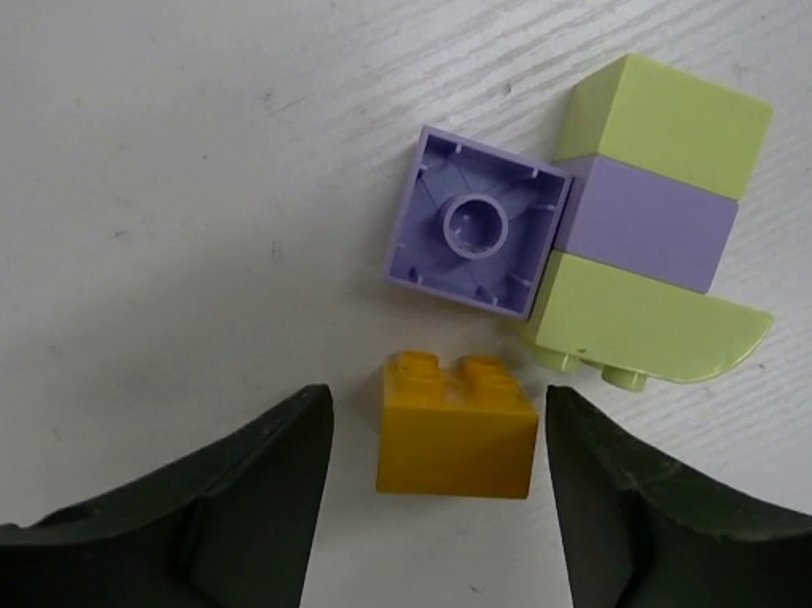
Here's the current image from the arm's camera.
Scanning the image left to right, which of the pale green lego at pixel (647, 115) or the purple lego at pixel (480, 212) would the arm reach last? The pale green lego
Pushing the yellow lego at pixel (459, 425) over toward the pale green lego at pixel (647, 115): left or right, camera view? Right
